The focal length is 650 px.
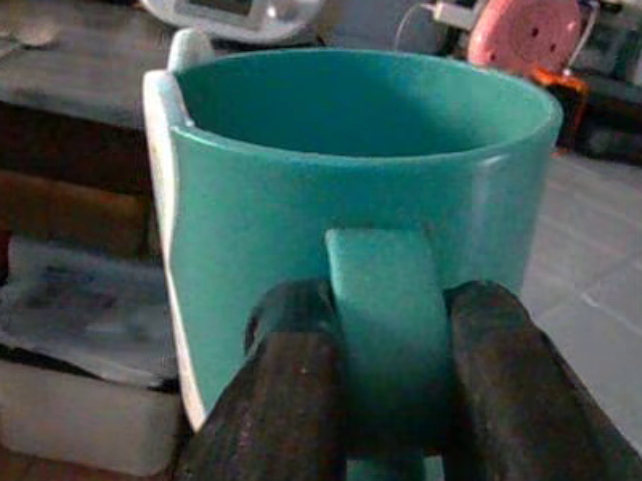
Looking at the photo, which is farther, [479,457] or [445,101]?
[445,101]

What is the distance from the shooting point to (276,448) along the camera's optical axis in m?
0.06

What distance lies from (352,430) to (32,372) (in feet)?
3.44

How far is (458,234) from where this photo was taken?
0.10 m

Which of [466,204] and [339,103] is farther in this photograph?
[339,103]

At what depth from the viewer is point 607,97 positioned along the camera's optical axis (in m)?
0.88

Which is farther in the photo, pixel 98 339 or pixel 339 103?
pixel 98 339

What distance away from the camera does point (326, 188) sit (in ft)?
0.31

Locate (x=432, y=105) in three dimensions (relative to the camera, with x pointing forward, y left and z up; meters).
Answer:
(0.174, -0.029, 0.036)

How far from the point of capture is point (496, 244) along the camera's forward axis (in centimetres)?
11.0

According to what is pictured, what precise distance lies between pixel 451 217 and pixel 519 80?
0.07 meters

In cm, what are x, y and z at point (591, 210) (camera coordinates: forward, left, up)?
(59.8, -24.8, 2.7)

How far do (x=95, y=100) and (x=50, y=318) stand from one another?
1.858 ft

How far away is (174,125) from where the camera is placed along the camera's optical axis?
0.362ft

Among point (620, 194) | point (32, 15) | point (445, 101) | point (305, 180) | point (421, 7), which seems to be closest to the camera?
point (305, 180)

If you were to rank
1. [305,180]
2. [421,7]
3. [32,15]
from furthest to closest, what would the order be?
[421,7]
[32,15]
[305,180]

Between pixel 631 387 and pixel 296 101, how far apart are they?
0.809ft

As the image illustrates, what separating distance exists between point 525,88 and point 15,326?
101.3 centimetres

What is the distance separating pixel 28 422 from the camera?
1070 mm

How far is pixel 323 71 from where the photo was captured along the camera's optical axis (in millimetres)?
175

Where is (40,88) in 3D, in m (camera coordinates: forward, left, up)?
(0.584, 0.250, 0.135)

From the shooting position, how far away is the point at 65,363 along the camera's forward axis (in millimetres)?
992

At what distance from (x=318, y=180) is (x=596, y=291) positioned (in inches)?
15.00
